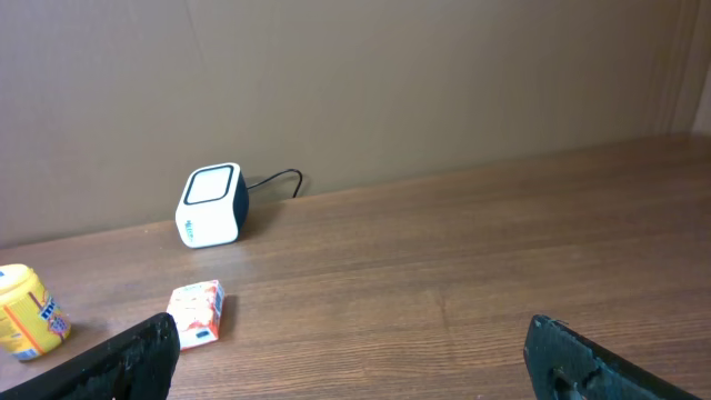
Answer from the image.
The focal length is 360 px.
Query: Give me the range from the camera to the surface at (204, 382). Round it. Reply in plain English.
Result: The camera is separated from the surface at (204, 382) by 32 cm.
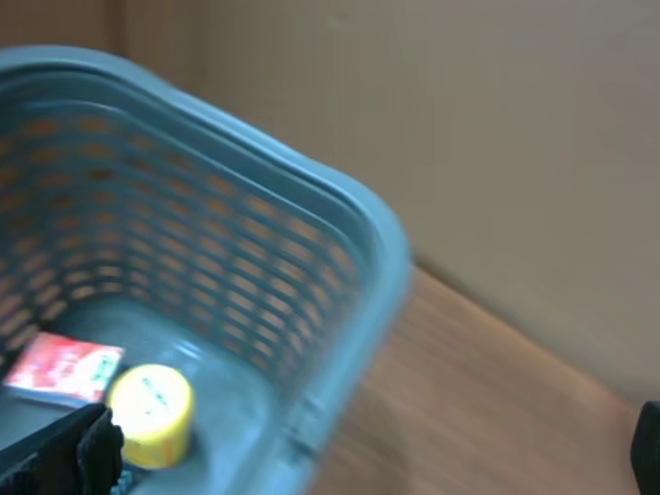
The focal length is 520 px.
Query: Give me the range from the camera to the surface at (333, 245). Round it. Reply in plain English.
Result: The camera is separated from the surface at (333, 245) by 35 cm.
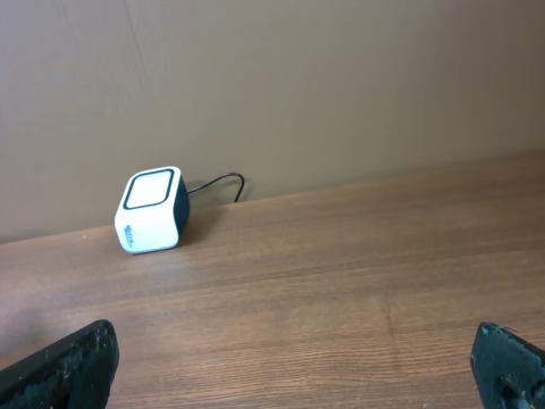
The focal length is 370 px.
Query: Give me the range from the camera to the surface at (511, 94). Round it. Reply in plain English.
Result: The camera is separated from the surface at (511, 94) by 55 cm.
